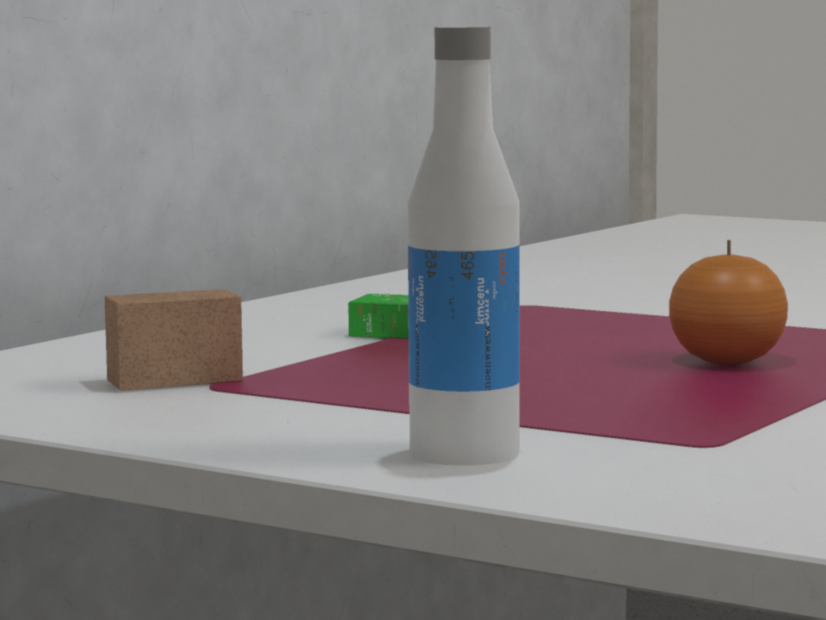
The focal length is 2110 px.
- Estimate how far the bottle at pixel (464, 271) lies from the point at (684, 307) in the physical scene. Roughly is fine. Write numbers in words.
- three hundred twenty millimetres
- What's the range from the camera to the point at (736, 251)? Roughly is fine. Write numbers in words.
- two thousand thirty-three millimetres
- Does the point at (414, 376) lie beyond 500 millimetres of the camera? Reply YES or NO.
- YES
- Estimate the camera's range to the box at pixel (173, 338). Roughly is fine. Write numbers in words.
- one thousand three hundred forty-three millimetres
- Tell me the distance from the camera to the point at (410, 436). Roughly is fine. Write numbers in words.
- one thousand one hundred forty-six millimetres
- camera to the point at (444, 198) longer than camera to the point at (684, 307)? Reply YES or NO.
- NO
